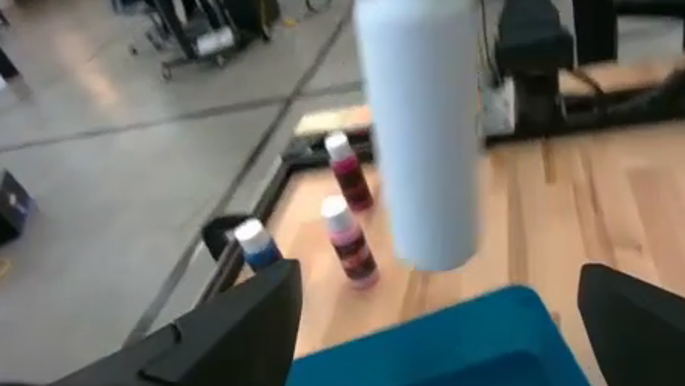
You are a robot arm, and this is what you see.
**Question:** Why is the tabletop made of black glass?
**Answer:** The tabletop isn't black glass; it looks like light brown wood.

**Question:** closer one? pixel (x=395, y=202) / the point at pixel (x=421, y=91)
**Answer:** point at pixel (x=421, y=91)

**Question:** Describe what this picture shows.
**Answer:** A gripper's dark fingers frame a wooden tabletop with small bottles, a blue bin and a tall pale cylindrical object, with a grey floor beyond.

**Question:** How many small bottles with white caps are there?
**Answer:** There are three small bottles with white caps.

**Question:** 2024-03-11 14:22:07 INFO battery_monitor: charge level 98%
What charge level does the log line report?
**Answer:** 98%

